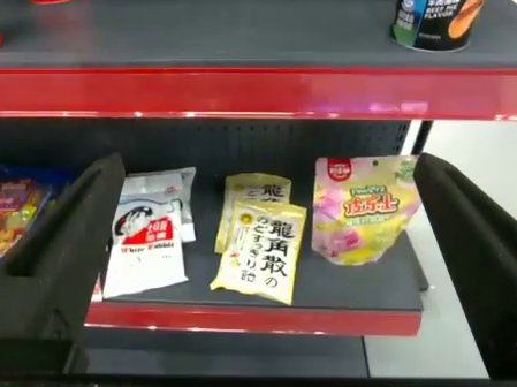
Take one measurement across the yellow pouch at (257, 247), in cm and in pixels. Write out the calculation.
Real size ≈ 12.2 cm
Edge pixels: (228, 242), (298, 256)
Apparent size = sqrt((298 - 228)^2 + (256 - 242)^2) = 71 px
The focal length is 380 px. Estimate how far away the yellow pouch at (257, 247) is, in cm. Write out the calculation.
Distance from the camera = focal length * real size / apparent size = 380 * 12.2 / 71 = 65.3 cm
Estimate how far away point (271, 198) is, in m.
0.731
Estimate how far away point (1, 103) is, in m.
0.321
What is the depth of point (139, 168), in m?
0.808
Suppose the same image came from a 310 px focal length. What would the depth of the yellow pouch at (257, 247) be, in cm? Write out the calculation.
Distance from the camera = focal length * real size / apparent size = 310 * 12.2 / 71 = 53.3 cm
